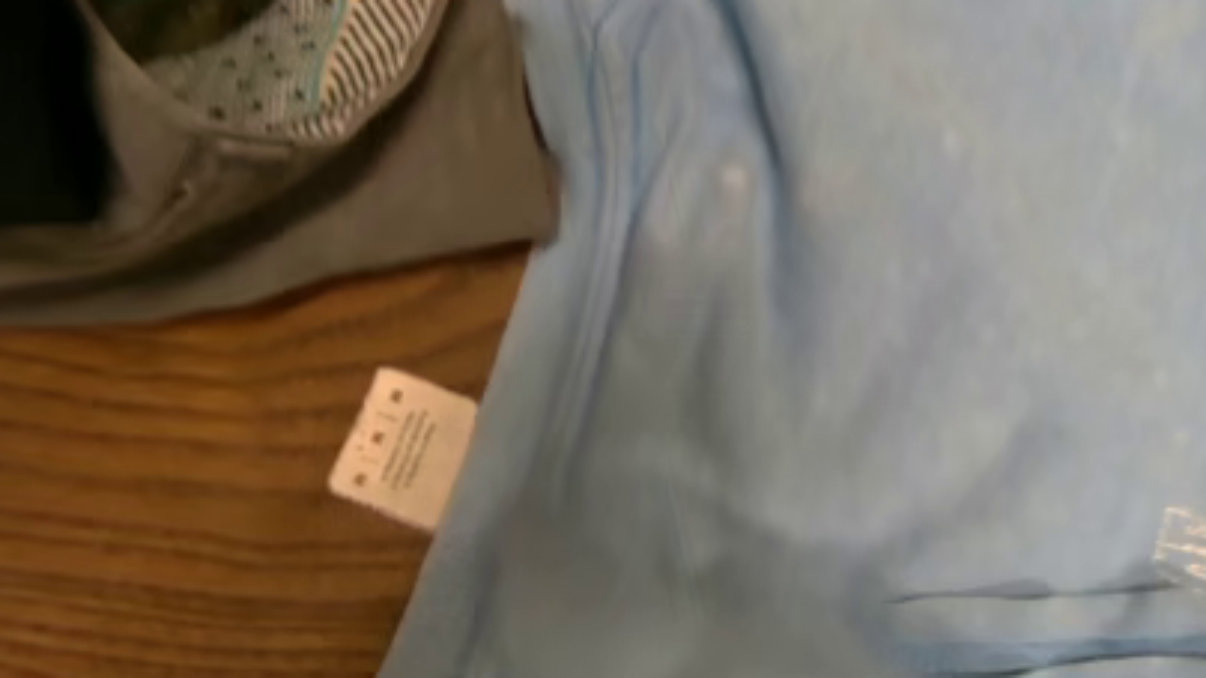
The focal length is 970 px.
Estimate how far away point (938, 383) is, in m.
0.192
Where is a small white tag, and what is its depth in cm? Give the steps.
Pixel: (398, 470)
Edges: (379, 512), (431, 382)
Size in the image = √((431 − 379)² + (512 − 382)²) = 140 px
Physical size ≈ 2.7 cm
Distance from the camera = focal length × physical size ÷ size in the image = 970 × 2.7 ÷ 140 = 18.7 cm
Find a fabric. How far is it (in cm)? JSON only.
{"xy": [1046, 413], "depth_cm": 19.1}
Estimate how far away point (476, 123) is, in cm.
16.9
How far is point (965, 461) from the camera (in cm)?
19.0
